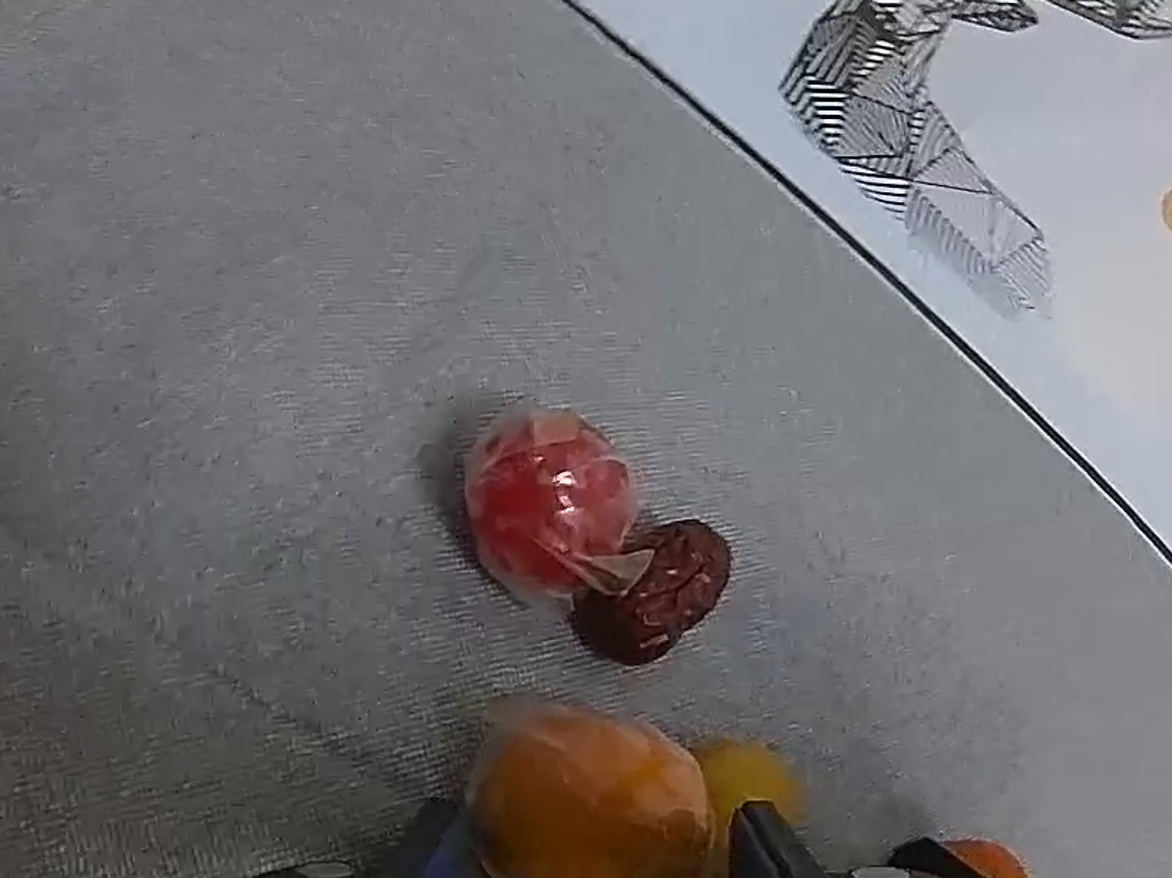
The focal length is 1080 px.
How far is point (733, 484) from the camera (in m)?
0.24
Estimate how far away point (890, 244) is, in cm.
31.2
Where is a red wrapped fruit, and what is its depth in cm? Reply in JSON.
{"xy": [551, 502], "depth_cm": 18.3}
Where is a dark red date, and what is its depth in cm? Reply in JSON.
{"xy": [656, 593], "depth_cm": 20.0}
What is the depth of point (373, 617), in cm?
18.3
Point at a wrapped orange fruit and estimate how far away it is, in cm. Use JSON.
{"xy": [591, 829], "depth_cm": 14.9}
